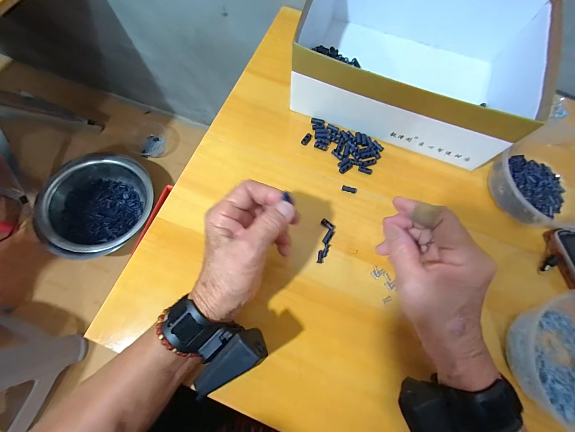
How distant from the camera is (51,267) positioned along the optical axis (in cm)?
82.5

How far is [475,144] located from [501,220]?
113 mm

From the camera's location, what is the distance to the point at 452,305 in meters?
0.206

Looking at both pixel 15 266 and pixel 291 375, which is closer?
pixel 291 375

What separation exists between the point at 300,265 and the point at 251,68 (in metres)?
0.334

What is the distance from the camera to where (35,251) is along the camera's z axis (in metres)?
0.805

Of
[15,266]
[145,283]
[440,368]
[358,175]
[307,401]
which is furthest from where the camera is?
[15,266]

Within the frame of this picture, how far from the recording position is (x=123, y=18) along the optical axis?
661mm

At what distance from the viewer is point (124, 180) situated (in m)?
0.871

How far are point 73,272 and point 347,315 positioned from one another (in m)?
0.964

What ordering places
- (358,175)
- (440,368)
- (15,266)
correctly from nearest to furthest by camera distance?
(440,368) < (358,175) < (15,266)

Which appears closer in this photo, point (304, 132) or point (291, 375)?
point (291, 375)

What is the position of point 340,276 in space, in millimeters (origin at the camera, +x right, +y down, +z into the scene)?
(68, 76, 330)

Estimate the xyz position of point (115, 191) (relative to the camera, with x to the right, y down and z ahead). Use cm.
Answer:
(-55.1, -7.9, 83.2)

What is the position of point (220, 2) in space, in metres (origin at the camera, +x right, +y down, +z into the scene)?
(-0.133, -0.426, 0.520)

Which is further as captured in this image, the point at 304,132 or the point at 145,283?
the point at 304,132

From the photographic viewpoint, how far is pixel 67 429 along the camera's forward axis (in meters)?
0.199

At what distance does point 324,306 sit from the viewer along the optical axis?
31.7 cm

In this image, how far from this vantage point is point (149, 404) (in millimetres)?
236

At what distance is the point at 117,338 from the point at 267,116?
13.78 inches

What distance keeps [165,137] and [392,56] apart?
830 mm

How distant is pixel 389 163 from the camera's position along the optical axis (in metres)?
0.380

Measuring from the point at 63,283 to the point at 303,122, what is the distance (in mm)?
951
